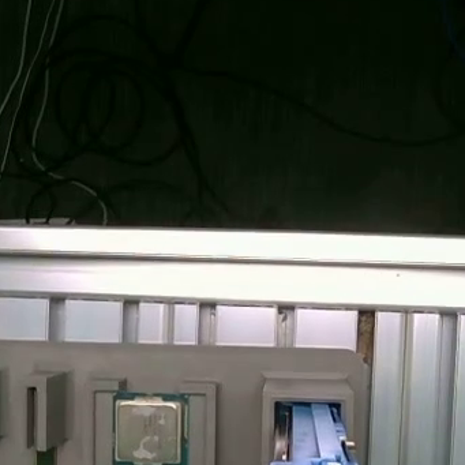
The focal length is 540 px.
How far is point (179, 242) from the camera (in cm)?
27.3
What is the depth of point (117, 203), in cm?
112.7
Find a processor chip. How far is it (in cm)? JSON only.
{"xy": [147, 422], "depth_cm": 25.6}
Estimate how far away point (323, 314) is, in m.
0.269
